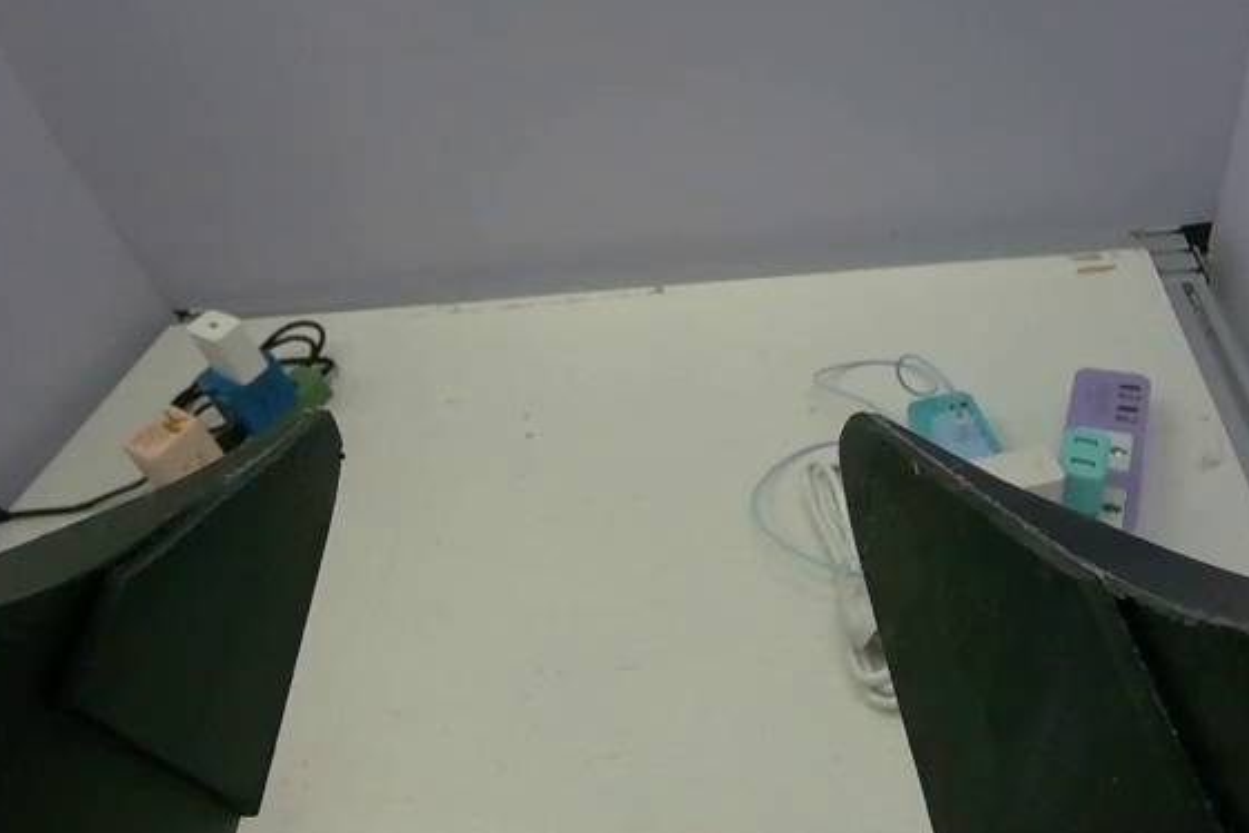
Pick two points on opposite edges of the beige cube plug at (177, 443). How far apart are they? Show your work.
Physical size ~ 6.5 cm
Edge pixels: (140, 471), (203, 425)
Size in the image = sqrt((203 - 140)**2 + (471 - 425)**2) = 78 px
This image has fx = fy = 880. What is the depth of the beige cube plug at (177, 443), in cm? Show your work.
Depth = focal length * physical size / size in the image = 880 * 6.5 / 78 = 73.3 cm
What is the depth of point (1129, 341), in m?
0.685
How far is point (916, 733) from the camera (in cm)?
11.5
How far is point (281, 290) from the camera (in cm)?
108.9
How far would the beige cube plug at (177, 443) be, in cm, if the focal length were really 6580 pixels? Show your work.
Depth = focal length * physical size / size in the image = 6580 * 6.5 / 78 = 548.3 cm
